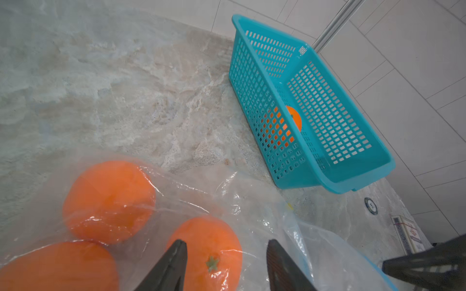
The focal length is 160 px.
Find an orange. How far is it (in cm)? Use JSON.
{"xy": [109, 204], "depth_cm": 15.0}
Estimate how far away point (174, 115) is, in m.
0.276
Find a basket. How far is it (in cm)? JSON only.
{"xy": [337, 156], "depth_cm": 40.8}
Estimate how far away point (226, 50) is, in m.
0.455
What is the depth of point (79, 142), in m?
0.199
